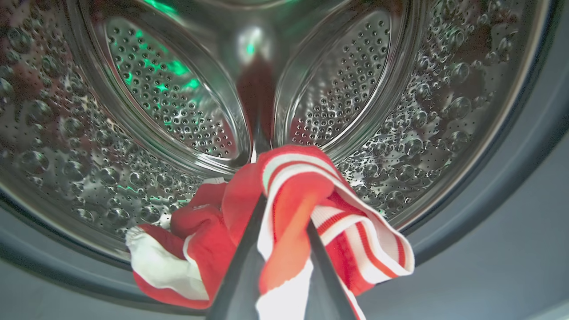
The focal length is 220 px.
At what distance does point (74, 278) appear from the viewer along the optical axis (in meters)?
0.136

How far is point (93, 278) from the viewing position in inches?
5.68

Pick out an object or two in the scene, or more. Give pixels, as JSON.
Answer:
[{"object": "steel drum", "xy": [178, 88]}, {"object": "clothes", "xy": [293, 190]}]

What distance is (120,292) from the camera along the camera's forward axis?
14.7 centimetres

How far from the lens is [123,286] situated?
151mm

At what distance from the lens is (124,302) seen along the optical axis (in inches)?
5.67
